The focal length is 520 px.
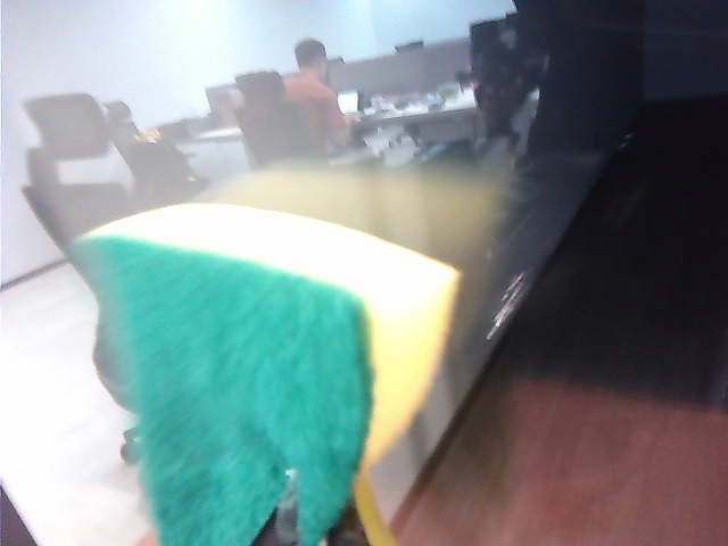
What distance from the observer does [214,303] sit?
10.1cm

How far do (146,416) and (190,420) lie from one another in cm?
1.2

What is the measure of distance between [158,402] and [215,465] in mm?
19

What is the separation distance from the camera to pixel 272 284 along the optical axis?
9.3 centimetres

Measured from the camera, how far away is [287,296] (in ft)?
0.299

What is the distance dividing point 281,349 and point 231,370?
0.015 m

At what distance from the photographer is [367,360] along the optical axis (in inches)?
3.37

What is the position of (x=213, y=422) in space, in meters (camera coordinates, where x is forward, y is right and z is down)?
(0.110, -0.033, 0.032)

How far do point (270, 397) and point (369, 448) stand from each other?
0.021 metres

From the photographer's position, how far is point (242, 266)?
0.097 metres

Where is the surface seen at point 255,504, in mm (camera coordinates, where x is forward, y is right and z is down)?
(108, -24, 49)

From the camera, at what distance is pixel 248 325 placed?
0.096 meters

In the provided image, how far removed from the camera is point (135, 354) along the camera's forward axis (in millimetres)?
112

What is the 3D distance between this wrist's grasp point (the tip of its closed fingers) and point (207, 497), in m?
0.038

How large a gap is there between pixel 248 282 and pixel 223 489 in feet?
0.165

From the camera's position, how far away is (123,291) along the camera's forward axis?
109mm

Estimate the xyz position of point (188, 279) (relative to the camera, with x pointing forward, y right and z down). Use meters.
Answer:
(0.103, -0.036, 0.002)

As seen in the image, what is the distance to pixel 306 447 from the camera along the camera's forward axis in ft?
0.306

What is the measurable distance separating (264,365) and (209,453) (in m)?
0.033

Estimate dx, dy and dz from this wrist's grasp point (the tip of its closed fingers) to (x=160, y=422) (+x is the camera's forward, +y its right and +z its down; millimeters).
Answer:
(21, -38, -3)
